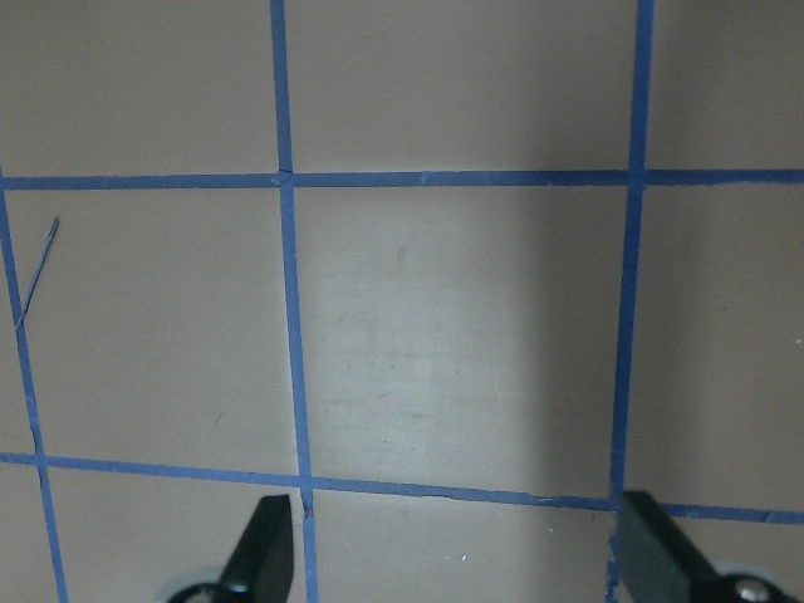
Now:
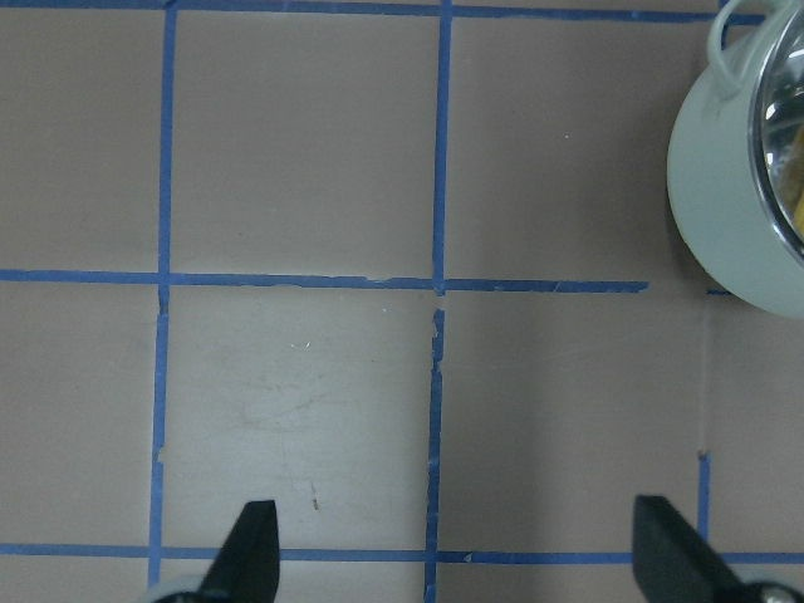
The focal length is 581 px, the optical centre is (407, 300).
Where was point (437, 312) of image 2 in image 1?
[614, 536]
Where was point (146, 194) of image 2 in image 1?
[282, 394]
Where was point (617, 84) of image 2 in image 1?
out of view
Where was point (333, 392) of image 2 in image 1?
out of view
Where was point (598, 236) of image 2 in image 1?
out of view
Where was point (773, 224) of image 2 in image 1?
out of view
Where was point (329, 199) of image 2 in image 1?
[488, 406]
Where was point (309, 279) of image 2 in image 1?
[465, 493]
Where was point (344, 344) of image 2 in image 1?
[504, 562]
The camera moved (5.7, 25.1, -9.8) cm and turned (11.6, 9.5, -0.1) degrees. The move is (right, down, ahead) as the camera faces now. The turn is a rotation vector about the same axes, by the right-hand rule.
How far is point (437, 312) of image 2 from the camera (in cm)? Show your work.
In image 1: (614, 536)
Lens distortion: small
With the camera's turn undone = (614, 536) rotated by (-11.6, -9.5, 0.1) degrees = (526, 672)
Parallax in y = 672 − 312 = 360 px
Pixels from centre = 672 − 300 = 372 px
Depth = (focal length × move down − pixels from centre × move ahead) / parallax = (581 × 25.1 − 372 × (-9.8)) / 360 = (14583.1 − (-3645.6)) / 360 = 18228.7 / 360 = 50.6 cm
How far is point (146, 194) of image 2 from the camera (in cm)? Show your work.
In image 1: (282, 394)
Lens distortion: small
With the camera's turn undone = (282, 394) rotated by (-11.6, -9.5, 0.1) degrees = (165, 529)
Parallax in y = 529 − 194 = 335 px
Pixels from centre = 529 − 300 = 229 px
Depth = (focal length × move down − pixels from centre × move ahead) / parallax = (581 × 25.1 − 229 × (-9.8)) / 335 = (14583.1 − (-2244.2)) / 335 = 16827.3 / 335 = 50.2 cm
